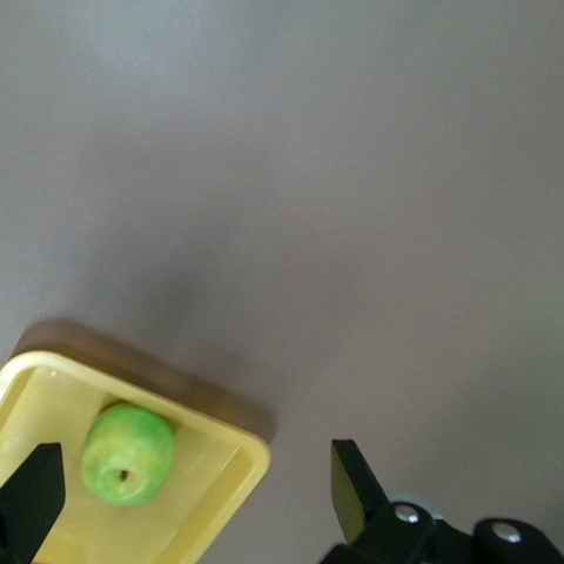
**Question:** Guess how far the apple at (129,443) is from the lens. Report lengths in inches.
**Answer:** Approx. 14.5 inches.

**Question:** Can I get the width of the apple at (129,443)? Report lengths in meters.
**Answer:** Approx. 0.077 meters.

